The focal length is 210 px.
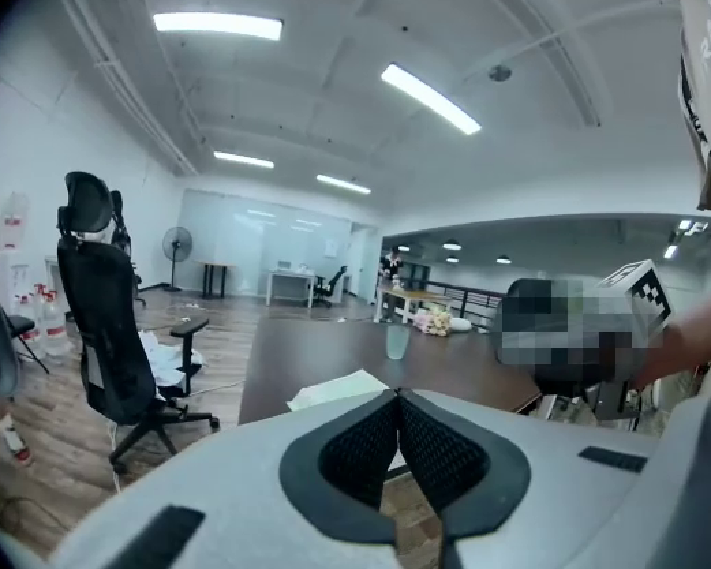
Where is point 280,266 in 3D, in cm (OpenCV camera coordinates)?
(-173.0, -40.6, 471.8)

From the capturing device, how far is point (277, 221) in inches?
196.81

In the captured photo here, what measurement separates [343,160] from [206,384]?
4971mm

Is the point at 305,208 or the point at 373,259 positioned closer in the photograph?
the point at 305,208

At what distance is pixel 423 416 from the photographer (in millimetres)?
79

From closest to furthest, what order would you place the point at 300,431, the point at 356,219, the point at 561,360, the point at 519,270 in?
1. the point at 300,431
2. the point at 561,360
3. the point at 519,270
4. the point at 356,219

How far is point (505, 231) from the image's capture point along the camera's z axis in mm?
4327

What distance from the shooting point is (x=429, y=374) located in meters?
0.570

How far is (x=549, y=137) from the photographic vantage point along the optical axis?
169.0 centimetres

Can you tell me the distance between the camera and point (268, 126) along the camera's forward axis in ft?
12.563

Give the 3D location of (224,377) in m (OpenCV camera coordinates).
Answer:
(-1.156, 0.786, 1.600)

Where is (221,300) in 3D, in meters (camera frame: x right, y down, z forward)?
(-2.813, 0.330, 4.068)

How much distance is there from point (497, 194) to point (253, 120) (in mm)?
4994

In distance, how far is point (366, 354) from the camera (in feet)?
2.279

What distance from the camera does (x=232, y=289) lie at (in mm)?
4828

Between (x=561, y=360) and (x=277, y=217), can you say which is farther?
(x=277, y=217)

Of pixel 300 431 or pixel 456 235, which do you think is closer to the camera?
pixel 300 431

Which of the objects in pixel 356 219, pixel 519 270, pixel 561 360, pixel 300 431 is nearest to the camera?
pixel 300 431

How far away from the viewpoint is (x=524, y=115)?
1.807 m

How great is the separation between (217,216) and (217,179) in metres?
0.917

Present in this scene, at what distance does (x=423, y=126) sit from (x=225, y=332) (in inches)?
178.13

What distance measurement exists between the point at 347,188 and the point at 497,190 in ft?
12.659

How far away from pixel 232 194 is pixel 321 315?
367.7cm
